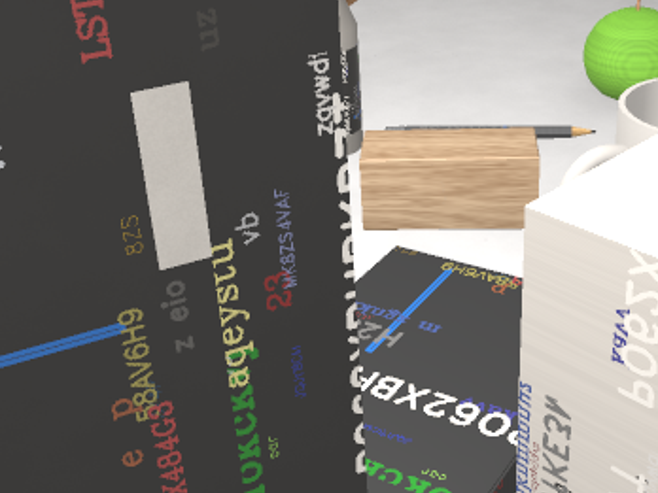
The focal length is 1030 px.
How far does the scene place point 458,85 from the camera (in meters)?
0.833

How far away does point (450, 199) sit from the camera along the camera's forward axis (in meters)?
0.616

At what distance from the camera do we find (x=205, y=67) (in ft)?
0.790

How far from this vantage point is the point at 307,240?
0.899ft

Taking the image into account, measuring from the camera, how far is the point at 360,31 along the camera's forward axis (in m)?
0.972

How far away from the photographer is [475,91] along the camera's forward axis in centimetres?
82.0

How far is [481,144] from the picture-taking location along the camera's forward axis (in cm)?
61.7

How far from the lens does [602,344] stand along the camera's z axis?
274mm

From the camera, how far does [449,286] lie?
533 millimetres

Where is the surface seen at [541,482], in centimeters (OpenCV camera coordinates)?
(6.5, 7.2, 31.5)
